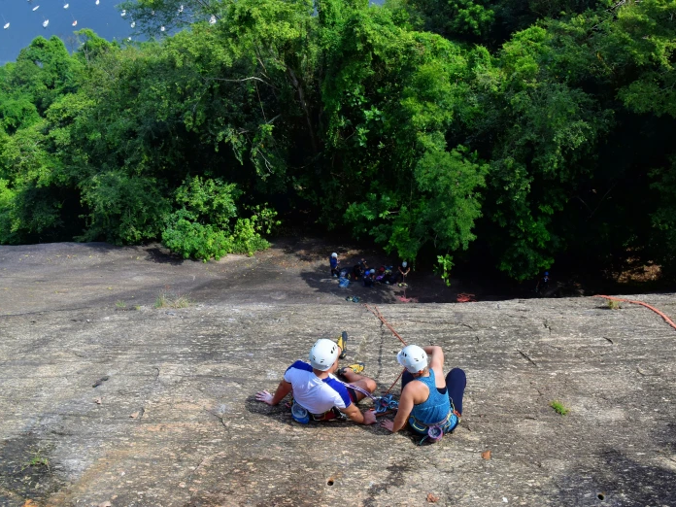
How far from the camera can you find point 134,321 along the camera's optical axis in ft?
27.4

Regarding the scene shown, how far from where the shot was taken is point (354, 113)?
60.2 ft

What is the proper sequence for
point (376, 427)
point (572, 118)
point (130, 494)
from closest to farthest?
point (130, 494), point (376, 427), point (572, 118)

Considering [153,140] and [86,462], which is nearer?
[86,462]

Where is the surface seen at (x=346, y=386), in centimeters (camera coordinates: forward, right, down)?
(569, 9, 138)

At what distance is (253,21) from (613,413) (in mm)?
14152

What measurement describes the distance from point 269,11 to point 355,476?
47.0ft

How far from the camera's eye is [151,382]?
649 centimetres

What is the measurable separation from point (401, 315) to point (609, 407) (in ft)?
10.6

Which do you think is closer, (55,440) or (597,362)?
(55,440)

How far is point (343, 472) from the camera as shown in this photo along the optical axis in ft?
16.1

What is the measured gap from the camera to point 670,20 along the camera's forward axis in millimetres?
12872

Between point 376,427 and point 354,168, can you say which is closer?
point 376,427

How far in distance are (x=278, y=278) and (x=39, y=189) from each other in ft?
38.4

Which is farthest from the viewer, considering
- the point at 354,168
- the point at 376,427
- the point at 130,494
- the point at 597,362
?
the point at 354,168

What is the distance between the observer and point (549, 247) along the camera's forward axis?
16.4 meters

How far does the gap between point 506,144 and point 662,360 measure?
9790 mm

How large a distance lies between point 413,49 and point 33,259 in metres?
13.6

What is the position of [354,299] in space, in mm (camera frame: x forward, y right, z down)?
(14417, 424, 1215)

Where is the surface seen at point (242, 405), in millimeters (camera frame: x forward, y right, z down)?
(6003, -1045, 1662)

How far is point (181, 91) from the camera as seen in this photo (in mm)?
18683

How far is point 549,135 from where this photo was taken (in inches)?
561

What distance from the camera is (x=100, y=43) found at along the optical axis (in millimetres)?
35301
